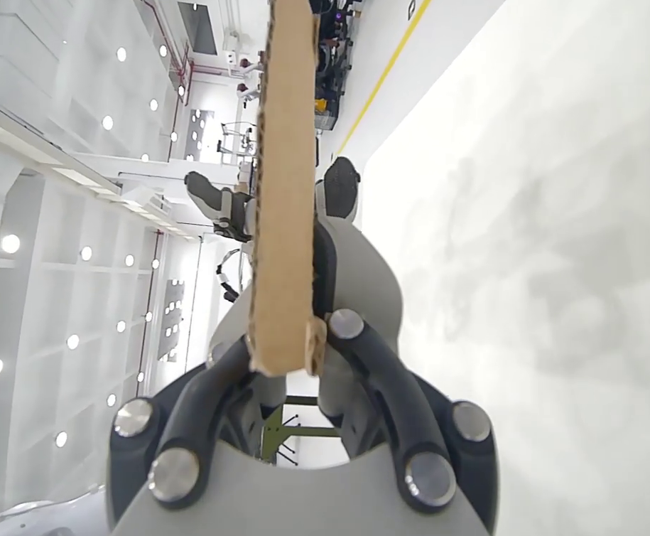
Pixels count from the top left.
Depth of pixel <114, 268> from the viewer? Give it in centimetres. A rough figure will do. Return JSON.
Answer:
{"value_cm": 615}
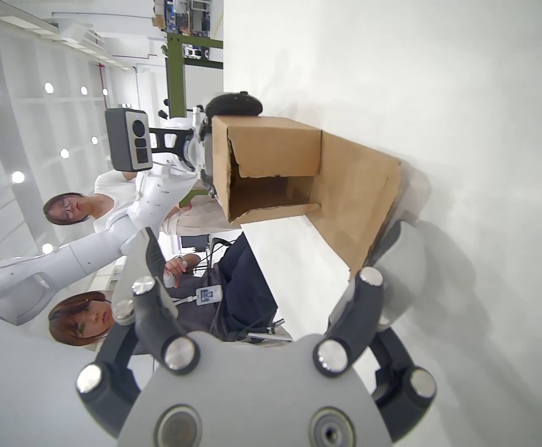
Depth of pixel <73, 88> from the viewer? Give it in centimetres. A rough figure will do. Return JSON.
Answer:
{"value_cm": 480}
